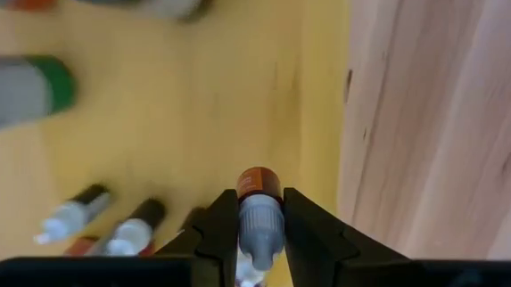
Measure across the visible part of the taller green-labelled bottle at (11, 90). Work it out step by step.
Actual size ≈ 3.2 cm
Endpoints: (10, 57), (13, 125)
Apparent size = √((13 − 10)² + (125 − 57)²) = 68 px
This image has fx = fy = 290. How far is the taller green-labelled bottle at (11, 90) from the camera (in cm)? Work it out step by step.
Depth = focal length × actual size ÷ apparent size = 290 × 3.2 ÷ 68 = 13.6 cm
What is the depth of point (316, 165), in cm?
16.2
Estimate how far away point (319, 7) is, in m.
0.14
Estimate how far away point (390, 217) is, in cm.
16.6
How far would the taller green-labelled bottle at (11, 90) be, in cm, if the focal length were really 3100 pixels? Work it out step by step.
Depth = focal length × actual size ÷ apparent size = 3100 × 3.2 ÷ 68 = 145.9 cm
